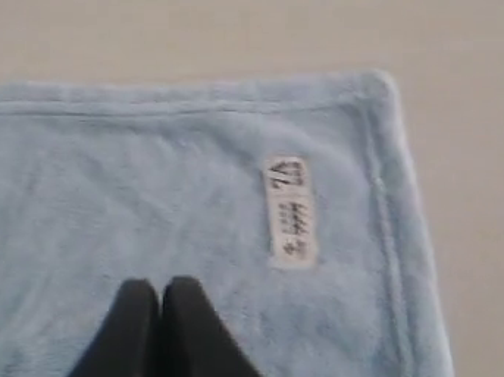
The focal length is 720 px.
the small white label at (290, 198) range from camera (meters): 0.35
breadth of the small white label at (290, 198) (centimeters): 2
